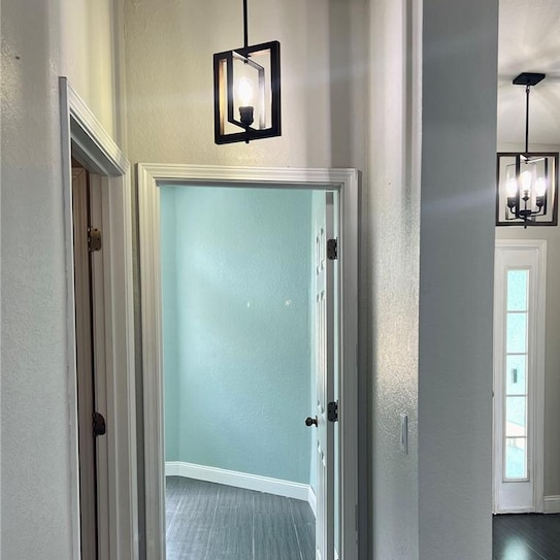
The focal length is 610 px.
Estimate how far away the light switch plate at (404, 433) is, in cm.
195.3
